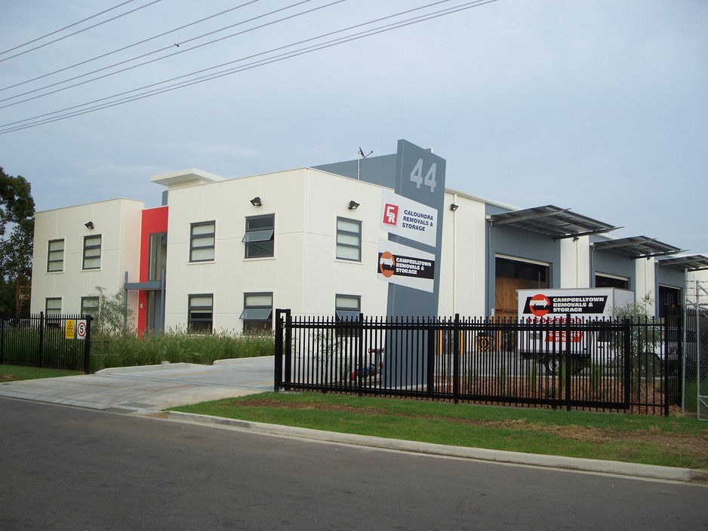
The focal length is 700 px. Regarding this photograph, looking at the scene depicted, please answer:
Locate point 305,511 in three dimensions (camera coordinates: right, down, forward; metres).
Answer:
(-0.48, 2.45, 6.93)

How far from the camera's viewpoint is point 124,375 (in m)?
21.1

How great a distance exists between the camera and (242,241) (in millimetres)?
33250

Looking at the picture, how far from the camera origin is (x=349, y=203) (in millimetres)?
32531

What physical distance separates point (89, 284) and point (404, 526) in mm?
37384

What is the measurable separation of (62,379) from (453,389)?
1155 cm

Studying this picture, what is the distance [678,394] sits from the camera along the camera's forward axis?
14.8 m

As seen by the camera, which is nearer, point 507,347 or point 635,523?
point 635,523

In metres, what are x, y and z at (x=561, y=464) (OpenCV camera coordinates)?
(2.95, 2.82, 9.91)

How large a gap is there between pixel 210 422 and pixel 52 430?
2.85 meters

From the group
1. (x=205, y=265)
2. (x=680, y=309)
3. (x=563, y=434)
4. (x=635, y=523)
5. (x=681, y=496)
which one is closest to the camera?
(x=635, y=523)

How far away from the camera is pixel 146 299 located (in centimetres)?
3931

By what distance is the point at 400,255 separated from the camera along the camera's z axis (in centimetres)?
1797

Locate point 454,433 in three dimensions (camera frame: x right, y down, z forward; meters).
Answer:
(1.70, 2.84, 11.80)

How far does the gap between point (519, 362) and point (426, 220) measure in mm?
5512

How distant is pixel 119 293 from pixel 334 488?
108ft

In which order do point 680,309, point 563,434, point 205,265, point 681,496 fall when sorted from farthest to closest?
1. point 205,265
2. point 680,309
3. point 563,434
4. point 681,496

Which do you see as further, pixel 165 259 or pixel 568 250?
pixel 568 250

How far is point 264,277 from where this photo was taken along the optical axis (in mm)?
32156

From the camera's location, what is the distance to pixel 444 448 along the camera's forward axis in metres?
10.9

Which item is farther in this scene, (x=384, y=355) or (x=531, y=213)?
(x=531, y=213)

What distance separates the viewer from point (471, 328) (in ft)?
49.1

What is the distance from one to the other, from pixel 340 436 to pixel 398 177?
324 inches
